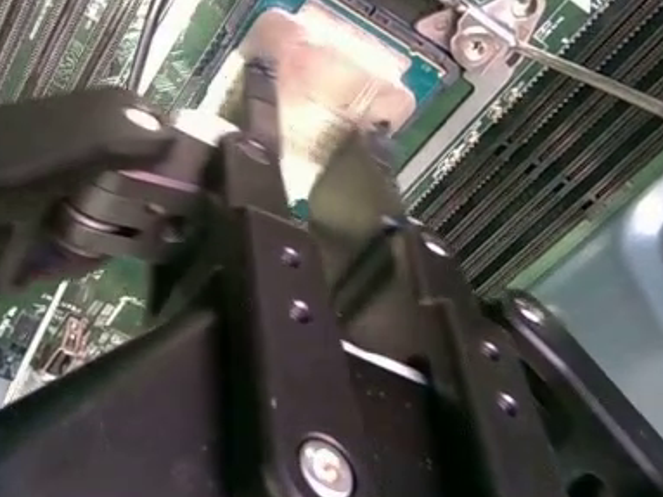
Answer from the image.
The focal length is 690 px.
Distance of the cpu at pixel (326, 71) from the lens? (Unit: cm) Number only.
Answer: 15.1
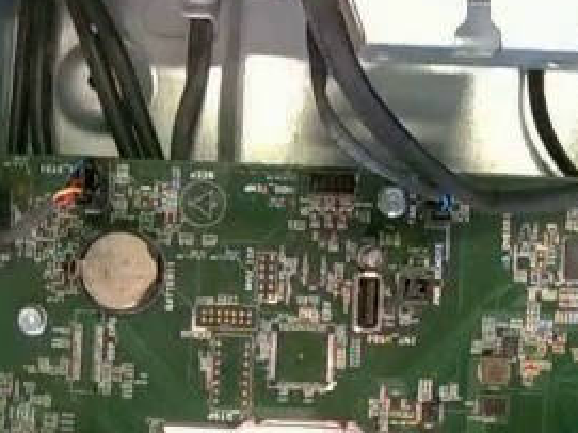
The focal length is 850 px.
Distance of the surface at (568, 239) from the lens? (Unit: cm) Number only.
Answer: 22.2
